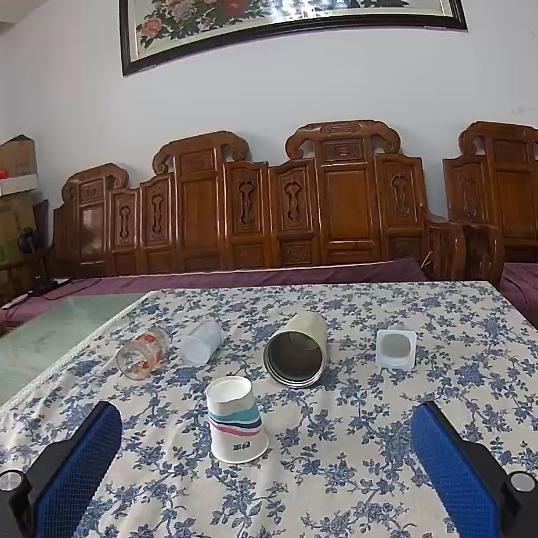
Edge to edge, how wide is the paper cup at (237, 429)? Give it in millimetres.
Somewhere near 58 mm.
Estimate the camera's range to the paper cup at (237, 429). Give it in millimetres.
383 mm.
